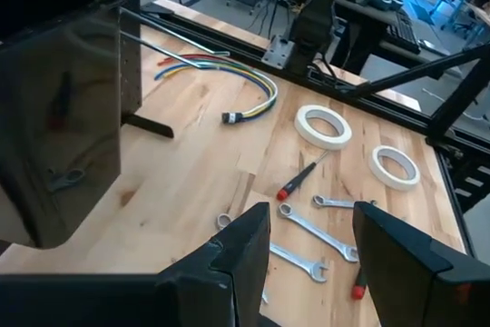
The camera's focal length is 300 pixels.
What's the approach-axis offset to the screwdriver at (291,185) from the fingertips? Don't use digits. -> Twelve inches.
How far forward of the tool tip is the tape roll at (328,142), along the tool axis? Don't use digits. -> Seventeen inches.
Horizontally speaking, is the tape roll at (328,142) right of the tool tip? Write 1 for yes and 0 for no. -> 1
